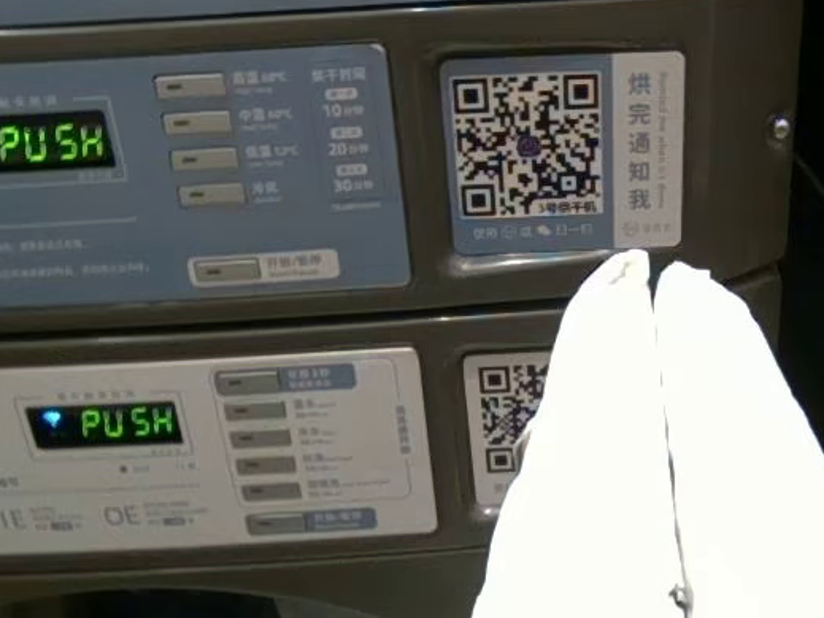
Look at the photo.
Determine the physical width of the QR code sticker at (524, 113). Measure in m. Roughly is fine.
0.06
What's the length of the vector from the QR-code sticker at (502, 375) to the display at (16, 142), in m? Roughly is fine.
0.23
